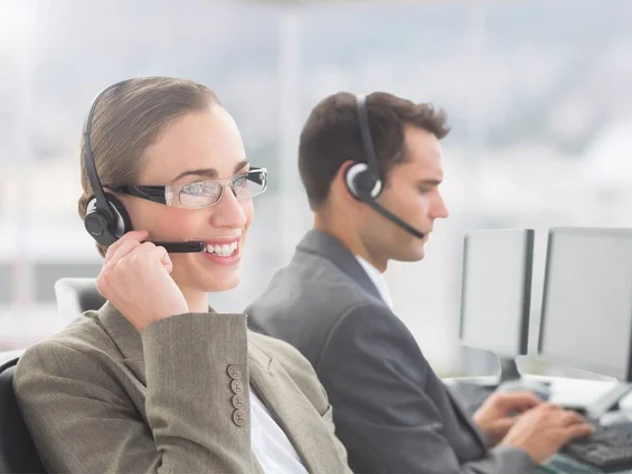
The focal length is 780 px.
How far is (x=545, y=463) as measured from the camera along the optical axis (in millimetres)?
1649

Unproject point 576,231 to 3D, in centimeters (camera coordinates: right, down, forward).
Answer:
(66, -1, 199)

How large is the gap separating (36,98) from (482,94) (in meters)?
3.19

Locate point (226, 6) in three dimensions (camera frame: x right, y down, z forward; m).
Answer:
(-0.59, -1.53, 5.20)

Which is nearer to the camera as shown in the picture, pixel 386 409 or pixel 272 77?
pixel 386 409

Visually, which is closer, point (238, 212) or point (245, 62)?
point (238, 212)

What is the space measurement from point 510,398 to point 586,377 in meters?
0.54

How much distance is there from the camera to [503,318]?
216 cm

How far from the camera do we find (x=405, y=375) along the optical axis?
61.1 inches

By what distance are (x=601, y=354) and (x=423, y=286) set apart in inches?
153

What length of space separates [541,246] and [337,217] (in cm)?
63

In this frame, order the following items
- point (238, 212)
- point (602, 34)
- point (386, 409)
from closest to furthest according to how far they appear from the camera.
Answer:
point (238, 212) < point (386, 409) < point (602, 34)

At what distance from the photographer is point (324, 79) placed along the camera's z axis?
20.6ft

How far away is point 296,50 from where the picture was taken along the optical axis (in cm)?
593

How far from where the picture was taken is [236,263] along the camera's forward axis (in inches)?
45.3

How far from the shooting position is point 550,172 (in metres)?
5.98

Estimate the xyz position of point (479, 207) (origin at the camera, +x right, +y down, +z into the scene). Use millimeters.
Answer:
(1183, -215, 5690)

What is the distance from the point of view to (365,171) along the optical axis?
1754 mm

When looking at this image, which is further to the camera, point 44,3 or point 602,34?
point 602,34

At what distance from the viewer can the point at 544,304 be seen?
209 cm

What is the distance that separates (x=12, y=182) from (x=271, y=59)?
2193 millimetres

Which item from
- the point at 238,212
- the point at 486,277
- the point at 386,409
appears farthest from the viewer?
the point at 486,277

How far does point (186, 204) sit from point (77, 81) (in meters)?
5.02
